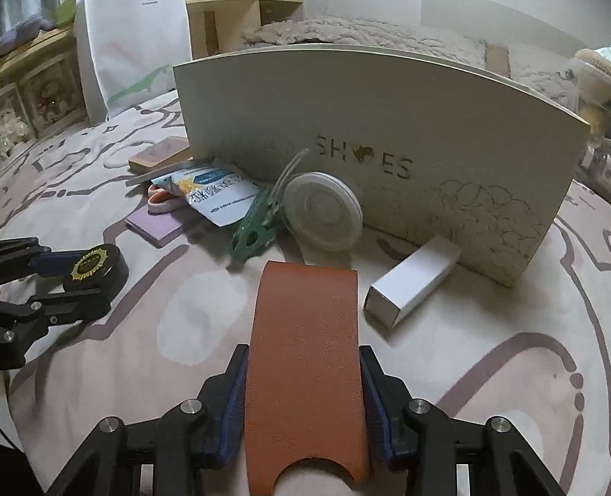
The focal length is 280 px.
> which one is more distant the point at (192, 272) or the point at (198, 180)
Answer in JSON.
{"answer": "point at (198, 180)"}
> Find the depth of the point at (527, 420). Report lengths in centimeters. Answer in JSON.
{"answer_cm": 8.5}
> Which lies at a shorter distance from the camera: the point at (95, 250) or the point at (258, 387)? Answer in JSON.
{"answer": "point at (258, 387)"}
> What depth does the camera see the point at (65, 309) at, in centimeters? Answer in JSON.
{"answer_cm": 11.5}
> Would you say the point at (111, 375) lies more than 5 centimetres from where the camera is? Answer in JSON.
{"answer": true}
